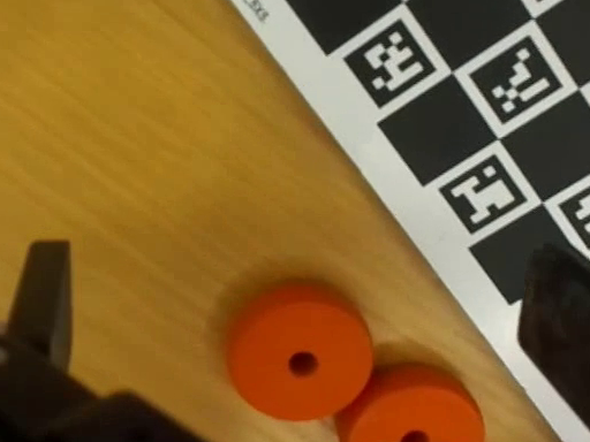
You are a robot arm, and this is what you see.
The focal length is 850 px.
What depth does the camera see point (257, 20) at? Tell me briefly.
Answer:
That's 19 centimetres.
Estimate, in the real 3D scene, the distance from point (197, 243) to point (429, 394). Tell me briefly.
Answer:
Straight line: 7 centimetres.
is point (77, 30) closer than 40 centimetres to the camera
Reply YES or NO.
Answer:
YES
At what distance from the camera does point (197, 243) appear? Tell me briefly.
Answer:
It's about 21 centimetres away.
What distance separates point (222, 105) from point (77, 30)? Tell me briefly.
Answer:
It's about 4 centimetres.
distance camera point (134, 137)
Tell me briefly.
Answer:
Roughly 20 centimetres from the viewpoint.
